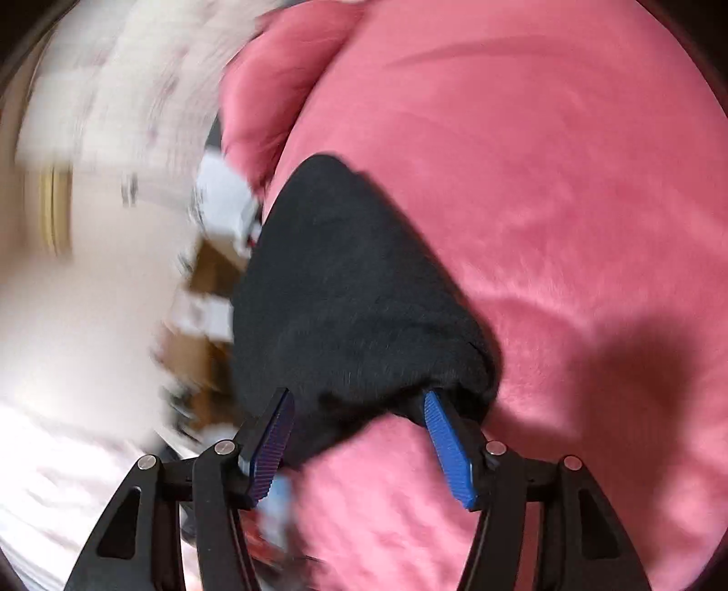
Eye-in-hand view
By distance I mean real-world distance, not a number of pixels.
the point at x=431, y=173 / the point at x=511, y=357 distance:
17 centimeters.
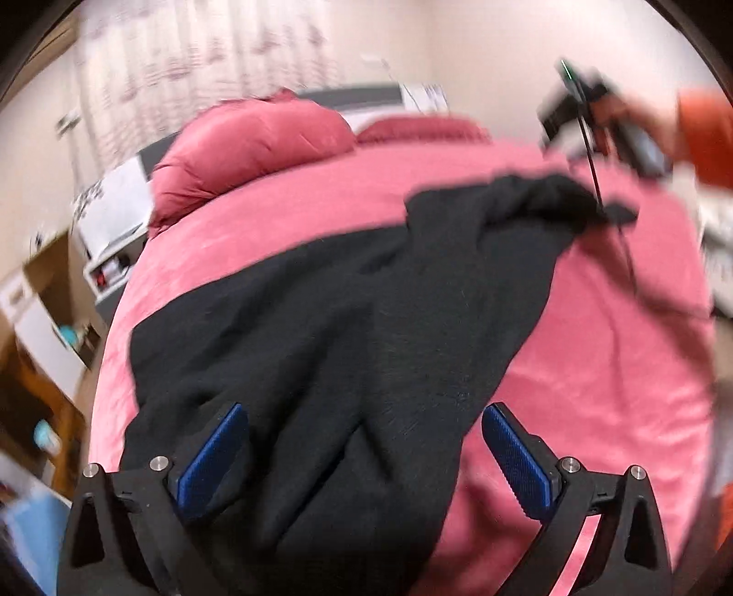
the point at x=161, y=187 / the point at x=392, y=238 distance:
89 centimeters.
